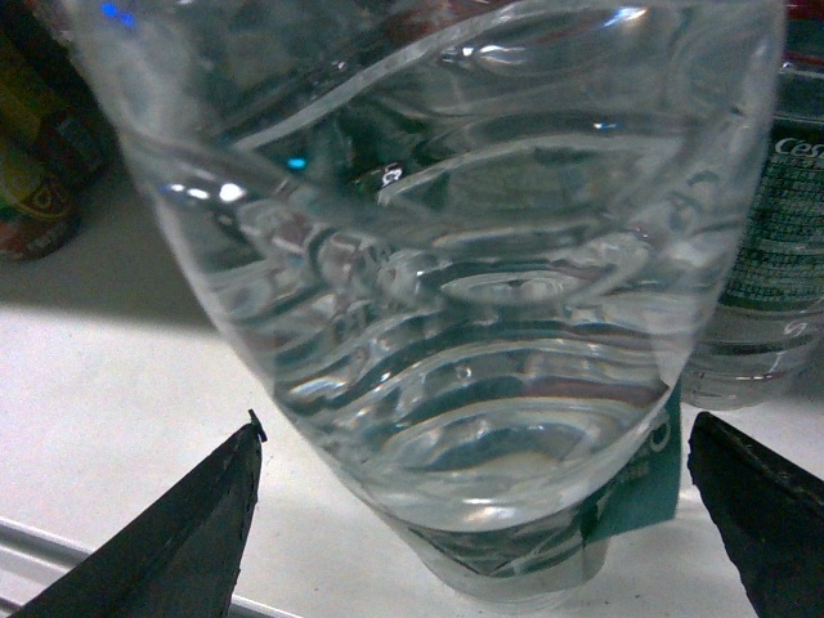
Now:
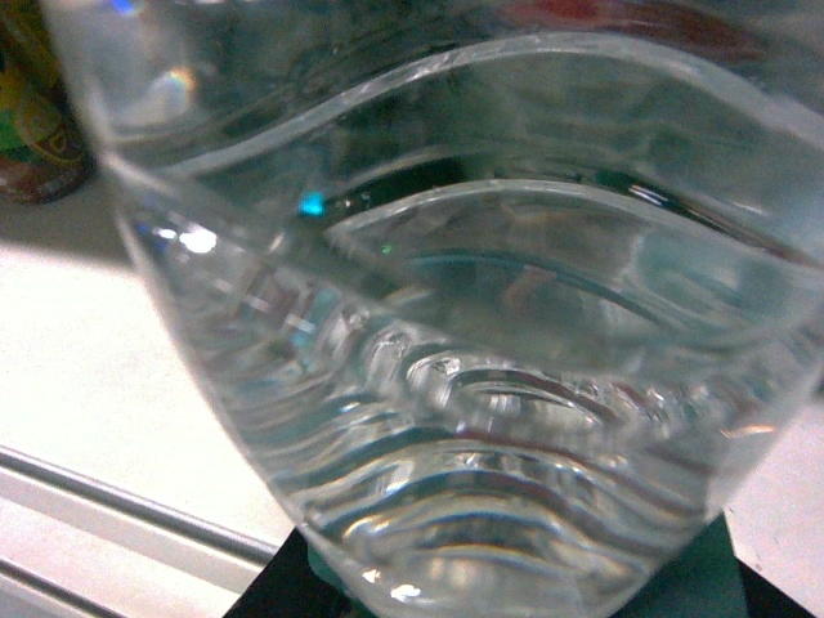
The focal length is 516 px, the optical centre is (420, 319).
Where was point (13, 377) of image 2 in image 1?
[13, 447]
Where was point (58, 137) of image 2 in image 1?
[42, 192]
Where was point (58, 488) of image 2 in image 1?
[62, 562]
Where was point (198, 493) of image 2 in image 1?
hidden
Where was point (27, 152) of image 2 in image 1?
[12, 212]
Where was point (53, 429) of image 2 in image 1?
[54, 500]
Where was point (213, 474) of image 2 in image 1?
hidden
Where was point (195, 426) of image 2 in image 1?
hidden
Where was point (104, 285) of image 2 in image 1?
[98, 341]
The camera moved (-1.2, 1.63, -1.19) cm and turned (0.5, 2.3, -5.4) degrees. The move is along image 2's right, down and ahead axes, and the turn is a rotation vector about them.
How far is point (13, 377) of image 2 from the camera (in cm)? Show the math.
Same point in image 1: (13, 447)
Lens distortion: small
With the camera's turn undone = (13, 447) rotated by (-0.5, -2.3, 5.4) degrees = (-34, 415)
Disparity in x = -34 - 13 = -47 px
Pixels from centre = -34 - 420 = -454 px
Depth = (focal length * move right - pixels from centre * move ahead) / disparity = (516 * (-1.2) - (-454) * (-1.19)) / (-47) = (-619.2 - 540.26) / (-47) = -1159.46 / (-47) = 24.7 cm
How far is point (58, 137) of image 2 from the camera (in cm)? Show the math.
Same point in image 1: (42, 192)
Lens distortion: small
With the camera's turn undone = (42, 192) rotated by (-0.5, -2.3, 5.4) degrees = (24, 156)
Disparity in x = 24 - 58 = -34 px
Pixels from centre = 24 - 420 = -396 px
Depth = (focal length * move right - pixels from centre * move ahead) / disparity = (516 * (-1.2) - (-396) * (-1.19)) / (-34) = (-619.2 - 471.24) / (-34) = -1090.44 / (-34) = 32.1 cm
